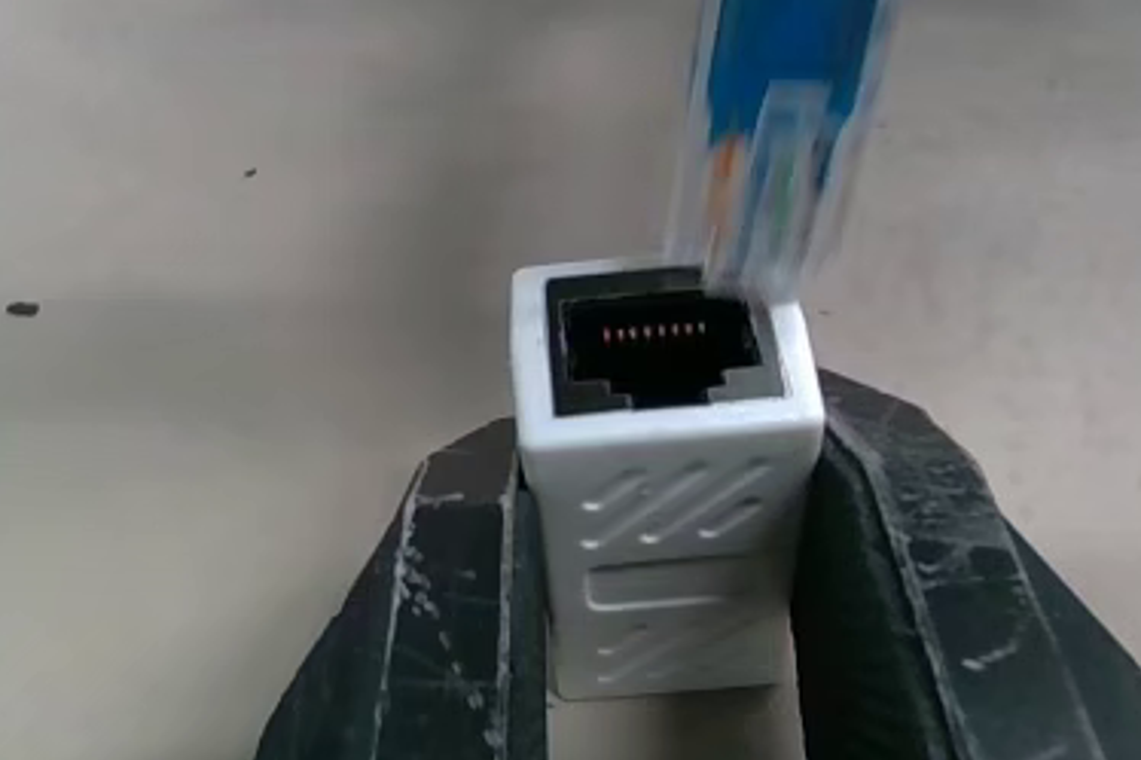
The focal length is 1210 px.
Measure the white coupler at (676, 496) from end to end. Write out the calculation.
Real size ≈ 3.4 cm
Opposite edges: (658, 266), (692, 692)
Apparent size = √((692 - 658)² + (692 - 266)²) = 427 px
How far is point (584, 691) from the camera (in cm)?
9.6
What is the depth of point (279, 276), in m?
0.129
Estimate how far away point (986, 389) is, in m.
0.112
